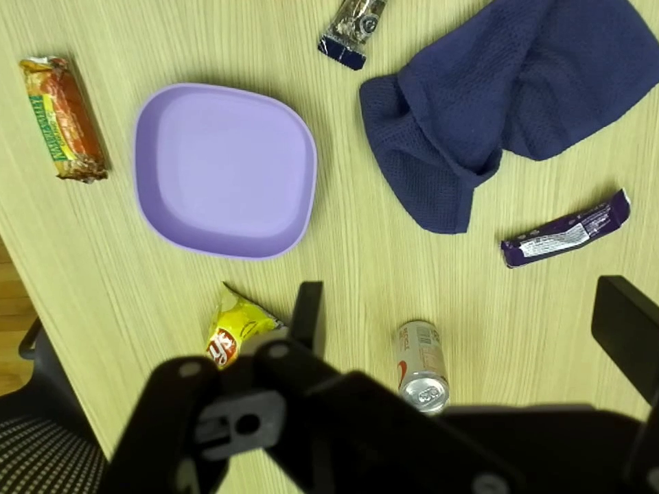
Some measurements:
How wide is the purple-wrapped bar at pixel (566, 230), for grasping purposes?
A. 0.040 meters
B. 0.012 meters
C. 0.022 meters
A
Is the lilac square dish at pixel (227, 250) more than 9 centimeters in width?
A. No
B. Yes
B
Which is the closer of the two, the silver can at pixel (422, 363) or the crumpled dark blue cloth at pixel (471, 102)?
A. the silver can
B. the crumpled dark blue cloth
B
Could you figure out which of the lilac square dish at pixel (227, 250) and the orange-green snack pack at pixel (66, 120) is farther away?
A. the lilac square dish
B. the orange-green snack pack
A
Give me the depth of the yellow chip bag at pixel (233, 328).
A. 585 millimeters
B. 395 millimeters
A
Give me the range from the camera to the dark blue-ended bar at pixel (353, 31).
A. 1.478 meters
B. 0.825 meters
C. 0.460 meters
C
